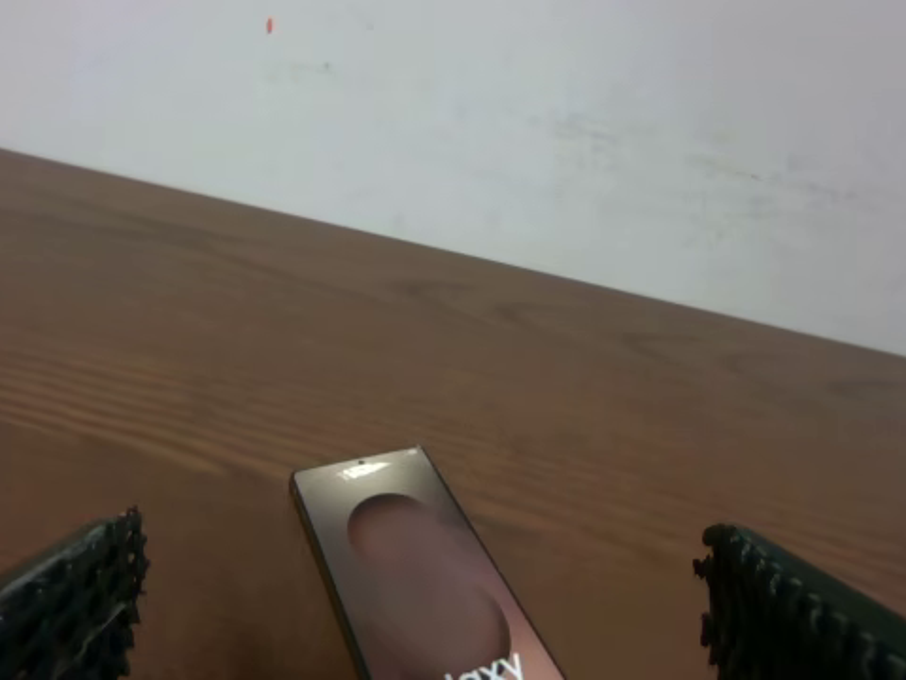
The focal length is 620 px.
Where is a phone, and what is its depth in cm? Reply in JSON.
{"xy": [431, 616], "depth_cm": 26.3}
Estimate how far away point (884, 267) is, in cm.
60.4
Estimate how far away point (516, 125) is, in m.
0.557
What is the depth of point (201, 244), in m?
0.516
